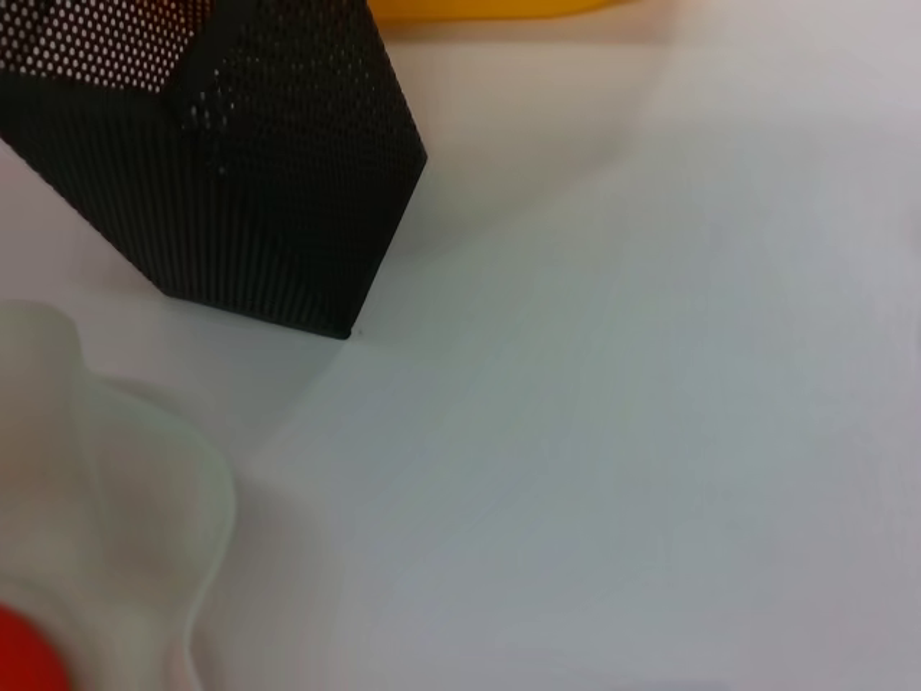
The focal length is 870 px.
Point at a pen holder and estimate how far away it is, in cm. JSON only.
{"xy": [218, 160], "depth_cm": 19.3}
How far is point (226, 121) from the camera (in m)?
0.190
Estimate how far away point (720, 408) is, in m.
0.234
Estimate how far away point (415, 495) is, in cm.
24.4
